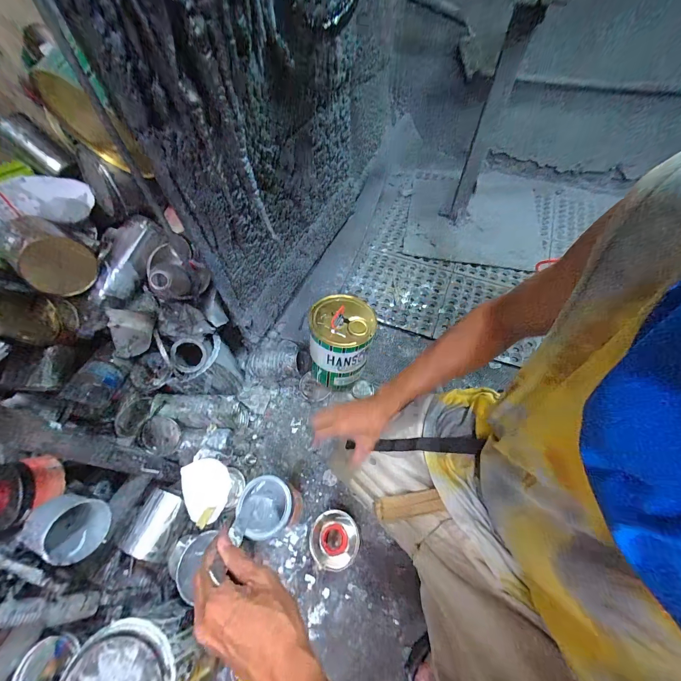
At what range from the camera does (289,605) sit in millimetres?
276

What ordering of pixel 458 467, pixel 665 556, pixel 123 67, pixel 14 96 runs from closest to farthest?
pixel 665 556, pixel 123 67, pixel 458 467, pixel 14 96

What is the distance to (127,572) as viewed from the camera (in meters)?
0.632

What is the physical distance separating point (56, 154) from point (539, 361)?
0.892m

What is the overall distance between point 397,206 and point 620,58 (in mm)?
740

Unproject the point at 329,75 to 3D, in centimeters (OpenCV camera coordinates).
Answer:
(-2.4, -59.3, 66.0)

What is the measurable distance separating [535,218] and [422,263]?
1.751 feet

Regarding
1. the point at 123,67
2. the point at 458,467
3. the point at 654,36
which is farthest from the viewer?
the point at 654,36

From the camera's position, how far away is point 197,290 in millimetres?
631

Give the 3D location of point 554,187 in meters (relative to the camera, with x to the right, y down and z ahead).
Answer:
(0.879, -0.629, 1.211)

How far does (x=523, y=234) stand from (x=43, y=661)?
161.1cm

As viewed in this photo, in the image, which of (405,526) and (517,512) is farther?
(405,526)

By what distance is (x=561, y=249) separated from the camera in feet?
3.518

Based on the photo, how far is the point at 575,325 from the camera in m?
0.251

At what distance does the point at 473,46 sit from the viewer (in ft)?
3.511

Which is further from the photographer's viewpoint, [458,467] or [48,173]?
[48,173]

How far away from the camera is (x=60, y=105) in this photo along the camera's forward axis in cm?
43.9

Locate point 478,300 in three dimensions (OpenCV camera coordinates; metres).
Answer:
(0.450, -0.132, 0.966)

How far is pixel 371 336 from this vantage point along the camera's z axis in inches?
26.70

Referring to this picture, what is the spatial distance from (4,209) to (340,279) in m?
0.775

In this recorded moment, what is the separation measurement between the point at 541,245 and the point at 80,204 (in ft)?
4.447

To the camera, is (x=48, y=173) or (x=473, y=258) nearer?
(x=48, y=173)

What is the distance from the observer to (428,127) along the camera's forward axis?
1316 millimetres
